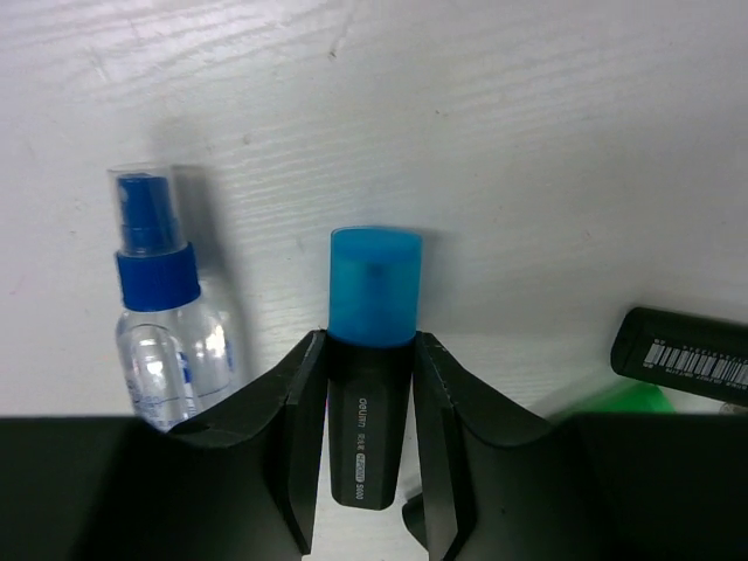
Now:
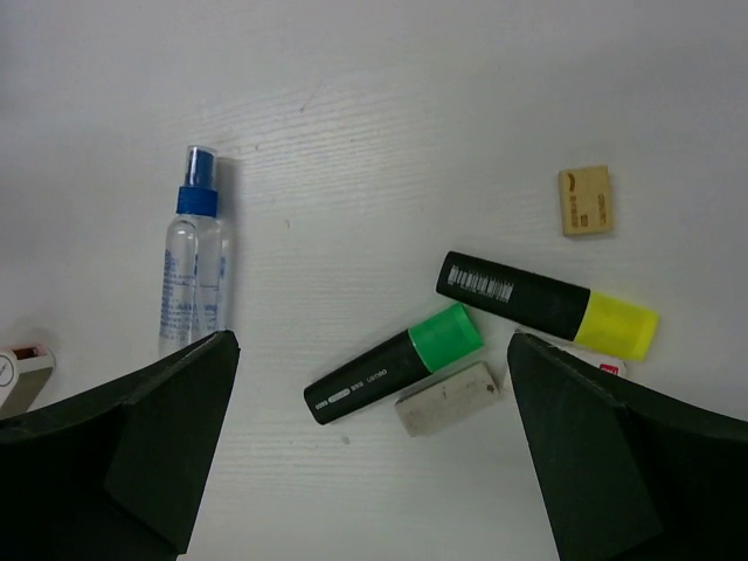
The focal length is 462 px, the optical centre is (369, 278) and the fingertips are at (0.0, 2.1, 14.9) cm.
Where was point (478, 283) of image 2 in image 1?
[698, 364]
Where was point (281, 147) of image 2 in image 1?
[297, 136]
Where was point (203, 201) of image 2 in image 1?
[171, 279]
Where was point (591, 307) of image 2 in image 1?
out of view
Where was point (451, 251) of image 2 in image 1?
[638, 307]
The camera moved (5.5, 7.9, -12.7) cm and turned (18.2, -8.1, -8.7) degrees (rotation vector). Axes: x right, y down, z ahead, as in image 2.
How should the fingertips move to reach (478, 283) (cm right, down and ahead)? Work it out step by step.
In image 1: (698, 364)
Lens distortion: small
Without the rotation = (698, 364) rotated by (-18.2, 8.1, 8.7) degrees = (837, 629)
Parallax in x = 837 − 478 = 359 px
Pixels from centre = 837 − 369 = 468 px
Depth = (focal length × move right − pixels from centre × move ahead) / parallax = (462 × 5.5 − 468 × (-12.7)) / 359 = (2541 − (-5943.6)) / 359 = 8484.6 / 359 = 23.6 cm
Right of the camera = (x − centre x) × depth / focal length = (478 − 369) × 23.6 / 462 = 5.6 cm
Down from the camera = (y − centre y) × depth / focal length = (283 − 278) × 23.6 / 462 = 0.3 cm
Offset = (right, down, depth) − fingertips = (5.6, 0.3, 23.6) − (0.0, 2.1, 14.9) = (5.6, -1.8, 8.7) cm
Between the fingers? no
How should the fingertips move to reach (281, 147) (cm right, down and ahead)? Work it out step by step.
In image 1: (297, 136)
Lens distortion: small
Without the rotation = (297, 136) rotated by (-18.2, 8.1, 8.7) degrees = (375, 283)
Parallax in y = 283 − 147 = 136 px
Pixels from centre = 283 − 278 = 5 px
Depth = (focal length × move down − pixels from centre × move ahead) / parallax = (462 × 7.9 − 5 × (-12.7)) / 136 = (3649.8 − (-63.5)) / 136 = 3713.3 / 136 = 27.3 cm
Right of the camera = (x − centre x) × depth / focal length = (281 − 369) × 27.3 / 462 = -5.2 cm
Down from the camera = (y − centre y) × depth / focal length = (147 − 278) × 27.3 / 462 = -7.7 cm
Offset = (right, down, depth) − fingertips = (-5.2, -7.7, 27.3) − (0.0, 2.1, 14.9) = (-5.2, -9.8, 12.4) cm
Between the fingers? no
